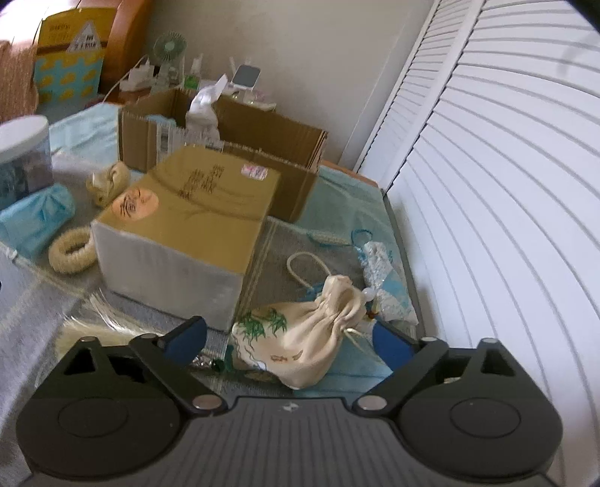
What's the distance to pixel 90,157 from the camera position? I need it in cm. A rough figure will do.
27 centimeters
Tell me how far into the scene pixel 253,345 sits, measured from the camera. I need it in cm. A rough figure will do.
15 centimeters
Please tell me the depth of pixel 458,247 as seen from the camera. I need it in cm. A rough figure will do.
24 centimeters
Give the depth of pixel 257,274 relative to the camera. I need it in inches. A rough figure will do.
9 inches
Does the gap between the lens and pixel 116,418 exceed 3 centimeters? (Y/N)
Y
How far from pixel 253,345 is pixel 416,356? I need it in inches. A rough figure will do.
4 inches
